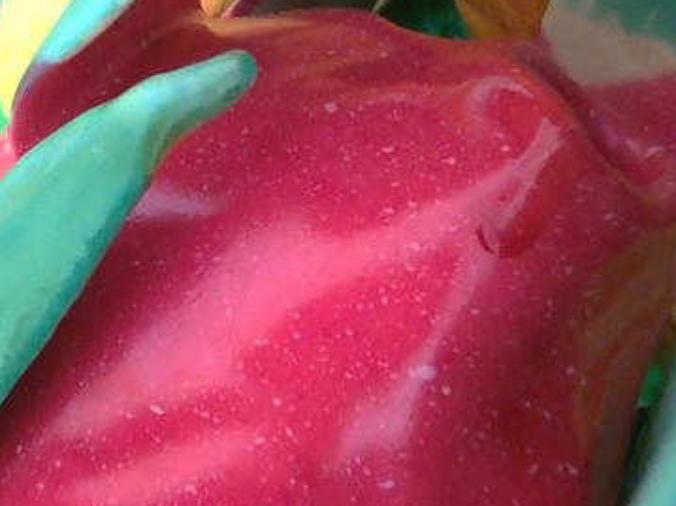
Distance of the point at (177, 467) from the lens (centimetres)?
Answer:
6.5 cm
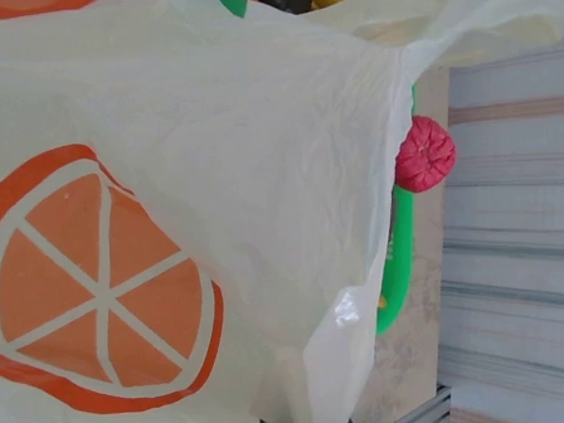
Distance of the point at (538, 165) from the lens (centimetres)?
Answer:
75.3 cm
